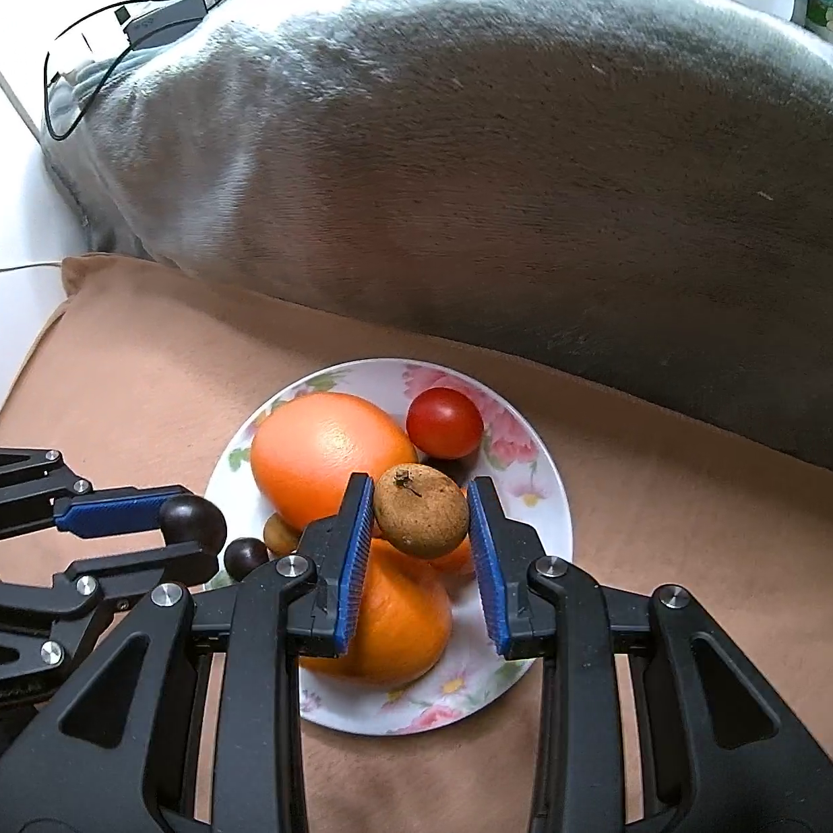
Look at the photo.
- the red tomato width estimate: 3.3 centimeters
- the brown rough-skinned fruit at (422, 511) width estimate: 2.9 centimeters
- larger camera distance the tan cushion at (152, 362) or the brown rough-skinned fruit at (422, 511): the tan cushion
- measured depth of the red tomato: 17.1 centimeters
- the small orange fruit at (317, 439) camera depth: 16.0 centimeters
